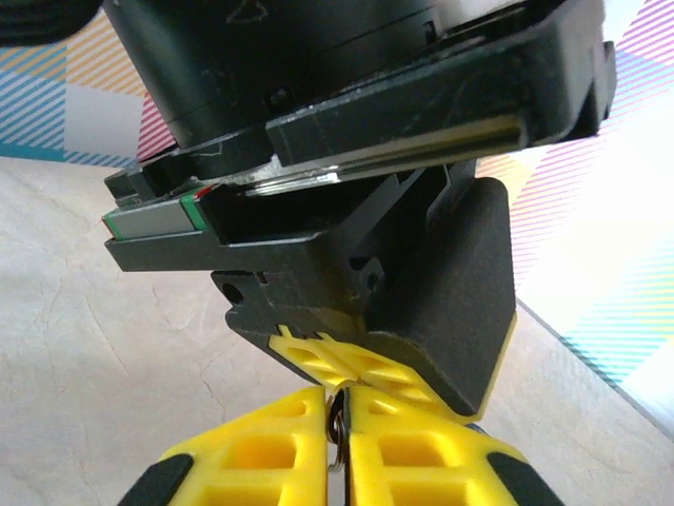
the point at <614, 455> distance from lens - 40.6 cm.
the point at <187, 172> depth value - 7.8 cm.
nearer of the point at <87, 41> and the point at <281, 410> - The point at <281, 410>.
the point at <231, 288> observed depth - 8.9 cm.
